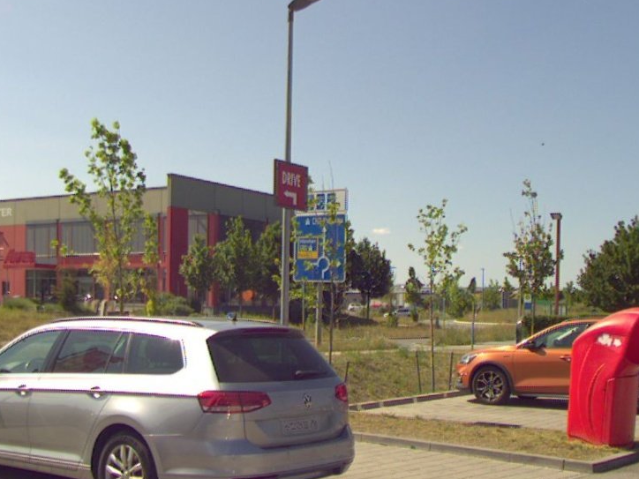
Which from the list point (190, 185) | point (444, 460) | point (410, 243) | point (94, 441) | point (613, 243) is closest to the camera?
point (94, 441)

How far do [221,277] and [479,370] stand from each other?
5275 centimetres

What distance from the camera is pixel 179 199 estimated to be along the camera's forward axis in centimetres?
7276

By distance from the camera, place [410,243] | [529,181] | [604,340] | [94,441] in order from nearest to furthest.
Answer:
[94,441]
[604,340]
[410,243]
[529,181]

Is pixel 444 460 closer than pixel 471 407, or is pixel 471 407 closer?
pixel 444 460

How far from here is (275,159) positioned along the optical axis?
12667 mm

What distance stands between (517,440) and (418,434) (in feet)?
3.79

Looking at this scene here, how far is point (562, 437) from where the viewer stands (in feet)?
32.5

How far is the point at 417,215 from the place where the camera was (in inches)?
985

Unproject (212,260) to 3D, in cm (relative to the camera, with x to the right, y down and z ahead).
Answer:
(-786, 145, 6320)

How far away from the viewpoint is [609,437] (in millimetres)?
9679

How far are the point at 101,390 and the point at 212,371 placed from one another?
40.7 inches

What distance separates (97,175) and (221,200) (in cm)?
6337

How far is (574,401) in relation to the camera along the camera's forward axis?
9.98 meters

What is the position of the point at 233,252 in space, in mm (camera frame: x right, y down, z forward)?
(-6656, 976, 66521)

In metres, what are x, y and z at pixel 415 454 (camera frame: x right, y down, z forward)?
(1.01, 2.22, 9.36)

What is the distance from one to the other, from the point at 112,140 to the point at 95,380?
952 cm

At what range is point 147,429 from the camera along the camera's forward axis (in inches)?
239

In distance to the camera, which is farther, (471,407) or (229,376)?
(471,407)

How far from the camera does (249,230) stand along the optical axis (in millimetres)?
67398

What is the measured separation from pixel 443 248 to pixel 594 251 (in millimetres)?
26328

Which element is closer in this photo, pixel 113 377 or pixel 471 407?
pixel 113 377

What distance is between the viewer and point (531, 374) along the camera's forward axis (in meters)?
15.0
